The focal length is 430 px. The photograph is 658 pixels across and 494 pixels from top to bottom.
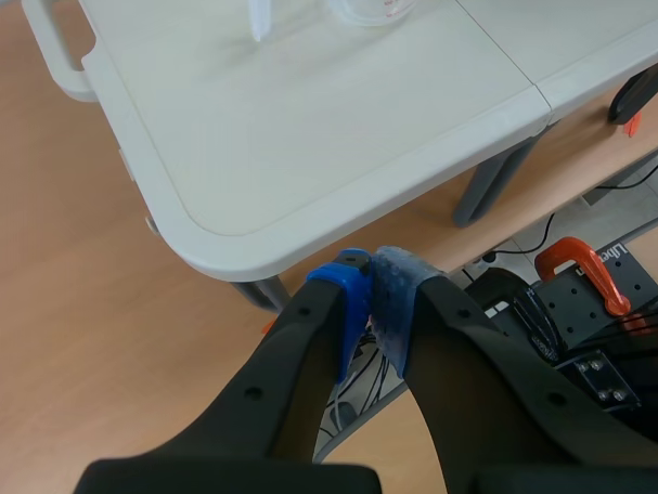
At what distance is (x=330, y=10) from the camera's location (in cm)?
33.1

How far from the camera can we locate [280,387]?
69 mm

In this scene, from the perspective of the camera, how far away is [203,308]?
49.8 cm

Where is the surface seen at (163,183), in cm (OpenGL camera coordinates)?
(-11.0, 4.2, -28.3)

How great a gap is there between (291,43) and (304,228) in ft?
0.492

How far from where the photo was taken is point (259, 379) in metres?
0.071

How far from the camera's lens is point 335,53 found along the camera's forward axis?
31.8cm

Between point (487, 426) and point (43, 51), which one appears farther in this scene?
point (43, 51)

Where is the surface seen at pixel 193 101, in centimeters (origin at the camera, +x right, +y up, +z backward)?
(-9.7, 10.5, -30.8)

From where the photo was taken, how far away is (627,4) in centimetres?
31.8

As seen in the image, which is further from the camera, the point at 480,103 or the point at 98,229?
the point at 98,229

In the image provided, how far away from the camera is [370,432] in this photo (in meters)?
0.444

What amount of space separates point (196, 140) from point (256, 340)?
25.8 centimetres

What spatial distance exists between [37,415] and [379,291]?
51.5cm

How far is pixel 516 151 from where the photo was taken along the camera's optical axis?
35.5 cm

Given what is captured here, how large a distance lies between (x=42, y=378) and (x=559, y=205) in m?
0.642

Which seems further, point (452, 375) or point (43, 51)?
point (43, 51)

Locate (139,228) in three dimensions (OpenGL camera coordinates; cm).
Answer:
(-23.8, 2.4, -53.6)

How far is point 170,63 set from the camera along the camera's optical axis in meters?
0.320

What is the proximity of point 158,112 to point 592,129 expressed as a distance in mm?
527

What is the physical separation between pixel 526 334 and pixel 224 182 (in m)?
0.339

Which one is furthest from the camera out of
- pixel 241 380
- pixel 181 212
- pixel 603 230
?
pixel 603 230

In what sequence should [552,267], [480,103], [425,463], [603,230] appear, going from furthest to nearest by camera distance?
[603,230]
[552,267]
[425,463]
[480,103]
